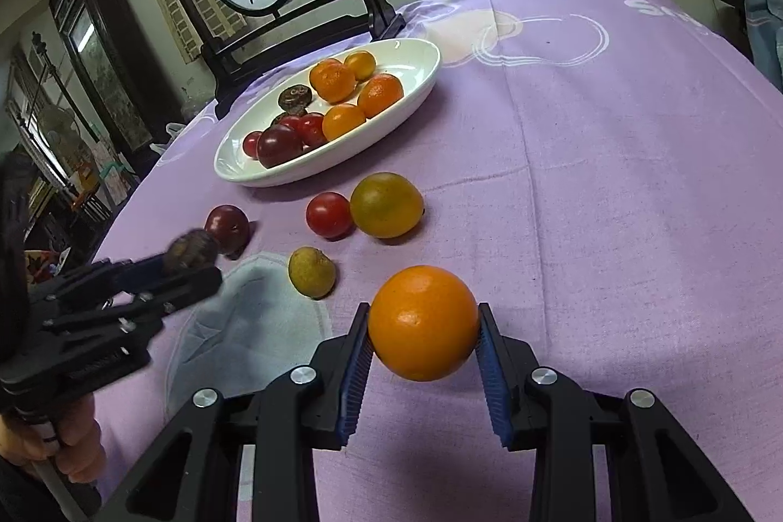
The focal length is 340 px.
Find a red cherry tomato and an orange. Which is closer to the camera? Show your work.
Red cherry tomato: pixel (327, 214), depth ≈ 20.5 cm
Orange: pixel (424, 312), depth ≈ 9.6 cm
Compare the depths: 9.6 < 20.5
Closer to the camera: orange
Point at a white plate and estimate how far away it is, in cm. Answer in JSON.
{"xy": [409, 59], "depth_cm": 34.2}
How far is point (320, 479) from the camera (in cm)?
11.8
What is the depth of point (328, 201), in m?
0.21
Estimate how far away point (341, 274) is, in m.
0.20
